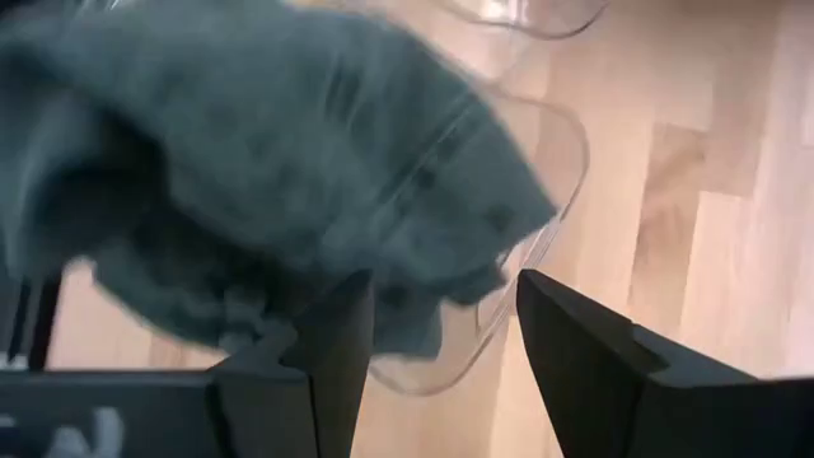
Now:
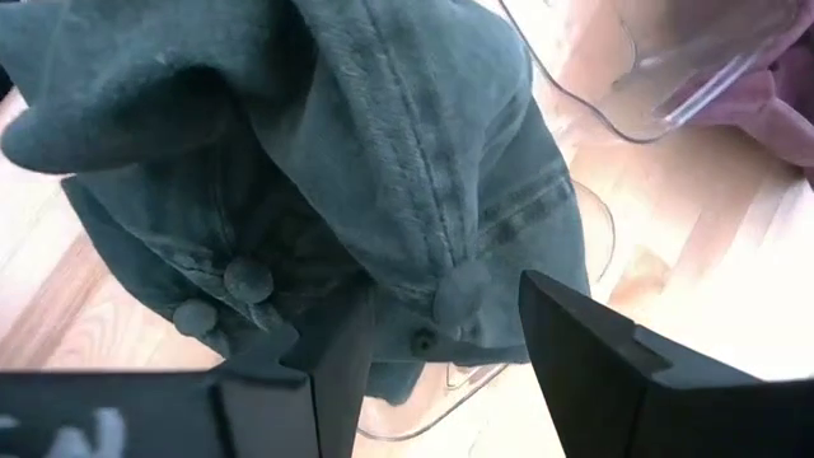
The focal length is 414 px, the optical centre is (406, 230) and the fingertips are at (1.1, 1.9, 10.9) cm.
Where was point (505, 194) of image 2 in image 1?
[413, 147]
